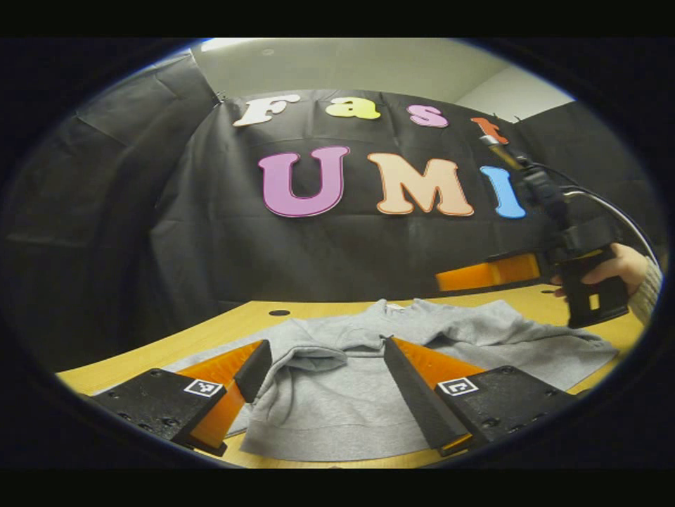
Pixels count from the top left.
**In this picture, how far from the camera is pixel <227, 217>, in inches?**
around 25.8 in

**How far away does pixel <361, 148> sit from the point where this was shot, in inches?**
around 26.6 in

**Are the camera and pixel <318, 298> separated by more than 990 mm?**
nope

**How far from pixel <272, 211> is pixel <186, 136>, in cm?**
around 54.5 cm

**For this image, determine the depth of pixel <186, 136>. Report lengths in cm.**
around 62.0 cm

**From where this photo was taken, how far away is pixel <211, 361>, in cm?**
around 9.6 cm

